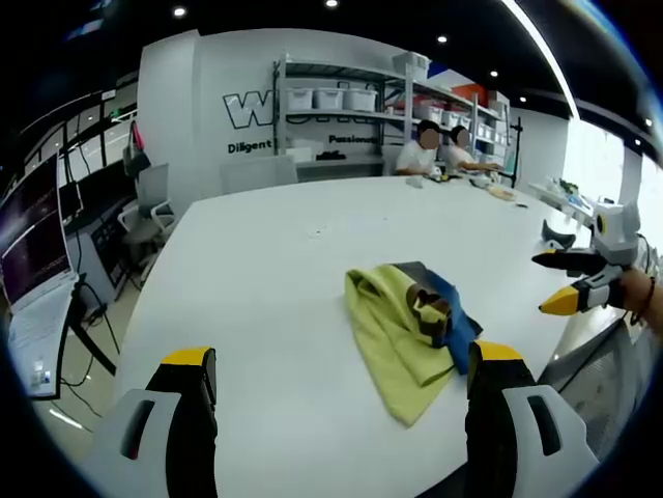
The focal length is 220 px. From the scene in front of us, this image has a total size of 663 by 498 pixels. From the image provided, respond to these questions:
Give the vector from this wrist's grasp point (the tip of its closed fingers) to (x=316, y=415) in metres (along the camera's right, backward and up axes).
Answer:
(-0.020, -0.073, -0.138)

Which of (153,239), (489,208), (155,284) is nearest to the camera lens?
(155,284)

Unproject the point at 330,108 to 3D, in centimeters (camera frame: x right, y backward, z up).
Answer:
(-6.0, -194.5, 145.1)

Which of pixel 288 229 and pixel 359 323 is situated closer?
pixel 359 323

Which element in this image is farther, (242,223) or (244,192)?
(244,192)

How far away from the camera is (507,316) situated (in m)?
0.306

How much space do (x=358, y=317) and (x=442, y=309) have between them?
0.413ft

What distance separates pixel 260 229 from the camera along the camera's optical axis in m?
0.616

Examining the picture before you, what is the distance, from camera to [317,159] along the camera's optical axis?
7.244ft

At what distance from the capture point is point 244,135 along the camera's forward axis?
7.222 feet

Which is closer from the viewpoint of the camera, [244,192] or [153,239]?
[244,192]

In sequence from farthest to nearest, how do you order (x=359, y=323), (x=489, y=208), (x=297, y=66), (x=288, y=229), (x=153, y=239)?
1. (x=297, y=66)
2. (x=153, y=239)
3. (x=489, y=208)
4. (x=288, y=229)
5. (x=359, y=323)

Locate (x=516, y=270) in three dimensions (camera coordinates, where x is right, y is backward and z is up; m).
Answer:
(0.469, -0.430, -0.055)

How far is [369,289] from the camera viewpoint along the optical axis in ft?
1.162

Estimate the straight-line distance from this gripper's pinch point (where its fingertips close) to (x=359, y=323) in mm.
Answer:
204

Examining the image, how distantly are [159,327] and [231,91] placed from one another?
268.3 centimetres

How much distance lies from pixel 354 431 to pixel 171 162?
2745mm

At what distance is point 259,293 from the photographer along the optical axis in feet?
1.253

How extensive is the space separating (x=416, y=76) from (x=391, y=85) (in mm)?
516

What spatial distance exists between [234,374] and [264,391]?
0.051 m

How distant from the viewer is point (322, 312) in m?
0.344

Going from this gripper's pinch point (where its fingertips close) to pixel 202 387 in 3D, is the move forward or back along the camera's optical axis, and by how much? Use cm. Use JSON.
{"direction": "back", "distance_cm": 6.4}

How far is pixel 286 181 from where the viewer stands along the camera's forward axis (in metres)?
1.223

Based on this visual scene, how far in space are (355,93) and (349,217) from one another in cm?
190.8

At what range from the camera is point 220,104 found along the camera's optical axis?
1874 millimetres

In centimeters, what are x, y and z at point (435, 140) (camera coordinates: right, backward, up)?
(85.3, -159.6, 93.4)

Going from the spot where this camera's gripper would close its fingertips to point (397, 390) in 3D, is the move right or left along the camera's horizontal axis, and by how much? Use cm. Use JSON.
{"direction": "right", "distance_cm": 7.6}
